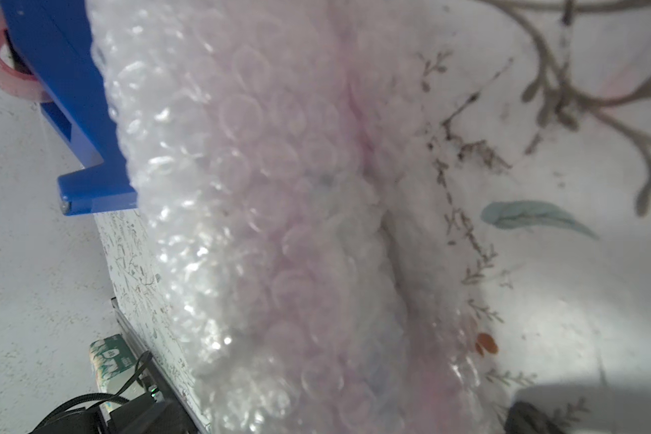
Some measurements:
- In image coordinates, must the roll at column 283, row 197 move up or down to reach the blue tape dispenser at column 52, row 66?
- Up
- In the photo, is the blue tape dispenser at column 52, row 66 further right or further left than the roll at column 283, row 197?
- Left
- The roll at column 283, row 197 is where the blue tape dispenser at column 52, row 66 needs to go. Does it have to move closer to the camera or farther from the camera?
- Closer
